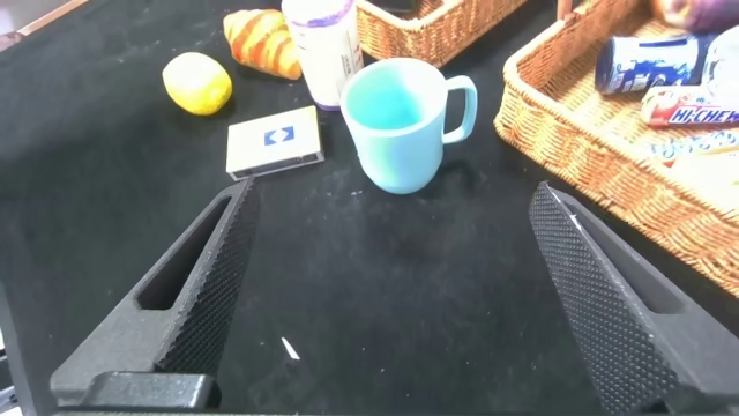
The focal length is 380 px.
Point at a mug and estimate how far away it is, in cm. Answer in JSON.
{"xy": [396, 91], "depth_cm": 31.7}
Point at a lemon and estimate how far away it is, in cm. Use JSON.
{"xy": [196, 79], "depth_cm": 40.5}
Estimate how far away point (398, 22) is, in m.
0.368
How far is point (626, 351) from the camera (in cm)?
8.0
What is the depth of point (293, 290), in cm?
32.1
